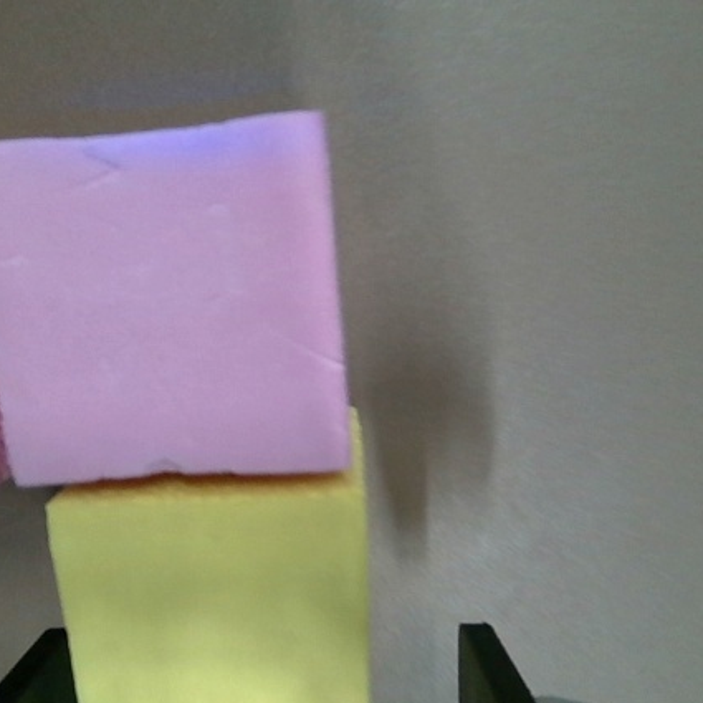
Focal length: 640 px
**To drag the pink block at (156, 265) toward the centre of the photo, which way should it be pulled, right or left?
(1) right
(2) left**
1

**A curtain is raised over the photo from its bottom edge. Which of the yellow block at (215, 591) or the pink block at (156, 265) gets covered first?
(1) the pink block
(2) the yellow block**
2

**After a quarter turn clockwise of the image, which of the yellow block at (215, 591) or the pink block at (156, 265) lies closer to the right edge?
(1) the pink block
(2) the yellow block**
1

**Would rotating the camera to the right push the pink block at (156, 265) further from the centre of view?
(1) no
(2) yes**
2

